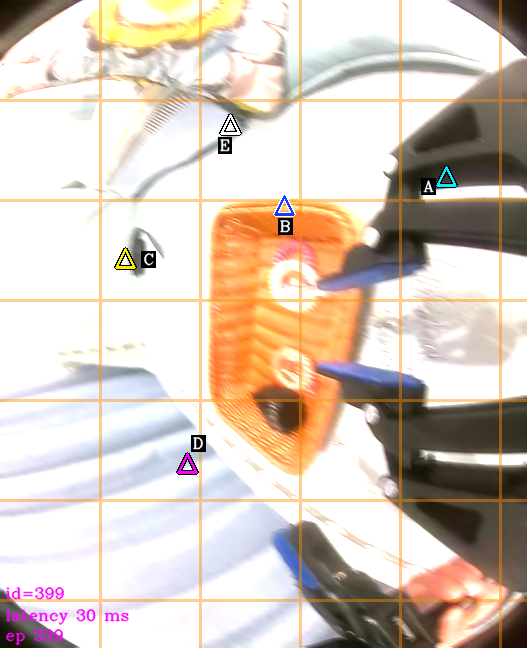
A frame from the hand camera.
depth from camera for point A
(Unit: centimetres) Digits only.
4.8
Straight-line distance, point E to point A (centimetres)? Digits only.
40.1
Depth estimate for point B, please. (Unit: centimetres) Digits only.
19.7
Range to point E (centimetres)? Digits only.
30.8
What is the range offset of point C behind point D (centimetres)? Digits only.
18.7
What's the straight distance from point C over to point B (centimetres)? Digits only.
89.1
